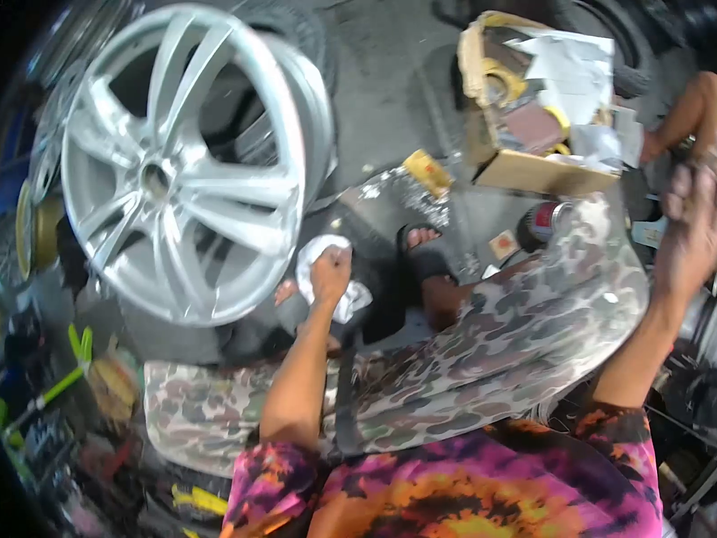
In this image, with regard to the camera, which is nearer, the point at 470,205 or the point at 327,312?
the point at 327,312

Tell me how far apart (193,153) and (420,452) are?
1.588 ft

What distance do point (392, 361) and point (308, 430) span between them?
18.1cm

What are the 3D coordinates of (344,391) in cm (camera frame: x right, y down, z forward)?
(-2.2, 16.1, 33.9)

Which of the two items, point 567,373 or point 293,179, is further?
point 293,179

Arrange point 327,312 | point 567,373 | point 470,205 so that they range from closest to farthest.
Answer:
point 567,373
point 327,312
point 470,205

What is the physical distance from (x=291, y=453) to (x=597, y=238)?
40.4 centimetres

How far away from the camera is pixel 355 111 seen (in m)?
0.597

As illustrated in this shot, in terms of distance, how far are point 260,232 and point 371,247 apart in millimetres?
349

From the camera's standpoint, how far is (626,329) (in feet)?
0.555

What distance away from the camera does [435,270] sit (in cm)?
61.3

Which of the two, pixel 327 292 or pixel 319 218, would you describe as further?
pixel 319 218

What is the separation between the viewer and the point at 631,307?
16.1cm

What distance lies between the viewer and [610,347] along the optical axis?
187 millimetres

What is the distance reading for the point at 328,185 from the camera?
2.109 ft

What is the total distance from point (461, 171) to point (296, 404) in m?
0.612

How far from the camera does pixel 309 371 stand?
37.4cm

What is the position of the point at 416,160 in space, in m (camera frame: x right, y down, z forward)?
(0.129, -0.253, 0.593)

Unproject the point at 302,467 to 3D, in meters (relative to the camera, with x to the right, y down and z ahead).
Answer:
(-0.069, 0.213, 0.238)

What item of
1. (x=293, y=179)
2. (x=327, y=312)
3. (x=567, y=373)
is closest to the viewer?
(x=567, y=373)

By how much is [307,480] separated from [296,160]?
34.7 cm

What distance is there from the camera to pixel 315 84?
0.436m

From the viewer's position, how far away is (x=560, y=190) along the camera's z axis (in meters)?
0.540
